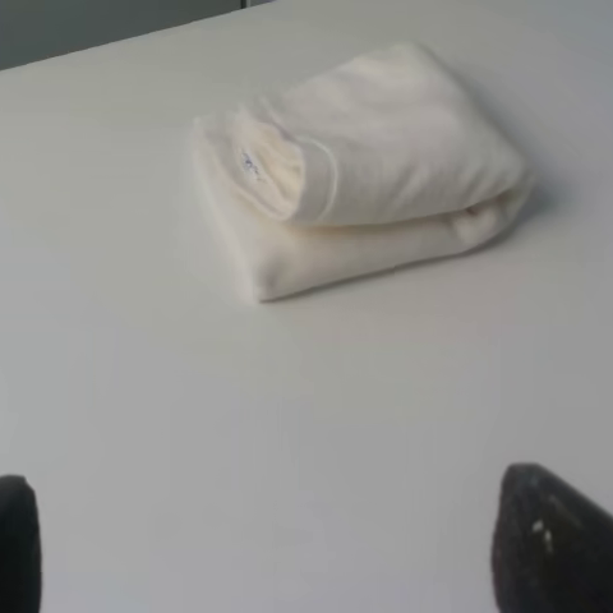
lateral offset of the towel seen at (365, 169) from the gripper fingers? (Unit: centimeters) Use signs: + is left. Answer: -7.3
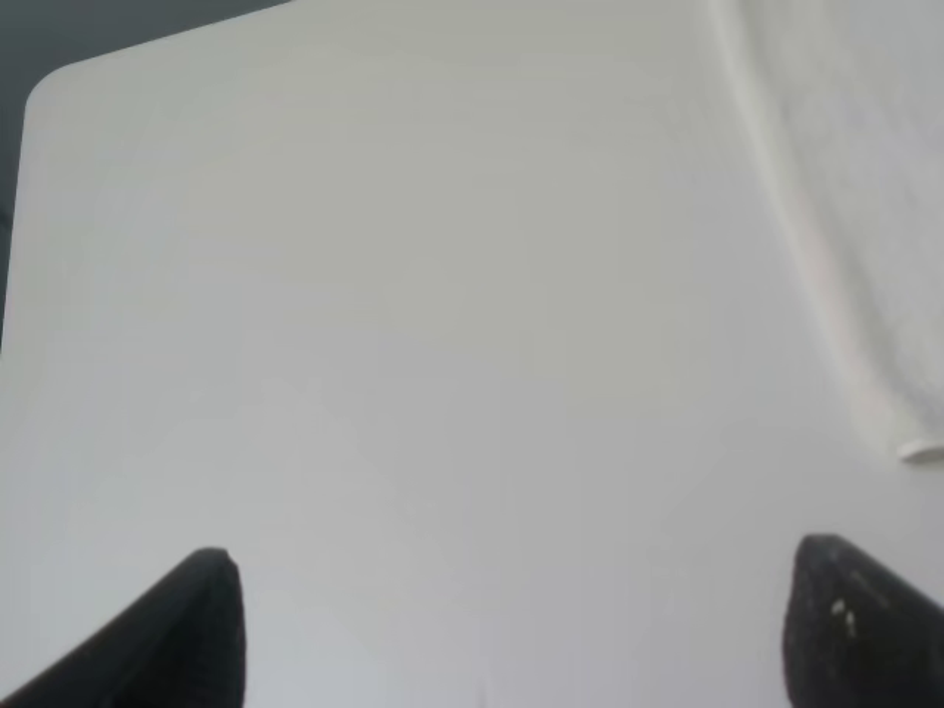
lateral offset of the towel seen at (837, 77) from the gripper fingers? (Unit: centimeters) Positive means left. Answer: -18.3
